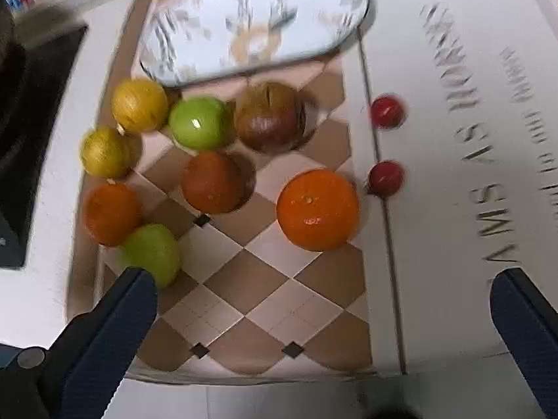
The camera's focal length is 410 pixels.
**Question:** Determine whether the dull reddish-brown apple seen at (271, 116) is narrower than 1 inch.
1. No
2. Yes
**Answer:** 1.

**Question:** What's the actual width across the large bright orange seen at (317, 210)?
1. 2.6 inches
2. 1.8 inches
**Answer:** 1.

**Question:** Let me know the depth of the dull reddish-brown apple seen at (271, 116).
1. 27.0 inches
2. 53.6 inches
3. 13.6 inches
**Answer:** 3.

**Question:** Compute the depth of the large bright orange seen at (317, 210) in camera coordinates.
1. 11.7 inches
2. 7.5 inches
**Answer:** 1.

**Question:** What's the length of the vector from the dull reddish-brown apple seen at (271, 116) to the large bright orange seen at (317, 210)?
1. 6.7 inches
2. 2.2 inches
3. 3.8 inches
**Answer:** 3.

